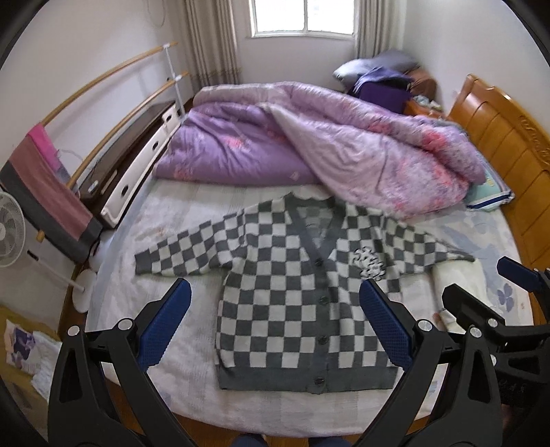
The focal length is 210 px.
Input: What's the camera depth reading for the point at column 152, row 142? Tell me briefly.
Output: Roughly 174.3 cm from the viewpoint.
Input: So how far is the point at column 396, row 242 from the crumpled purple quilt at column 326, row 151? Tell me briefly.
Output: About 45.2 cm, straight-line.
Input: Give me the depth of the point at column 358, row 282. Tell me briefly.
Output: Roughly 61.3 cm from the viewpoint.
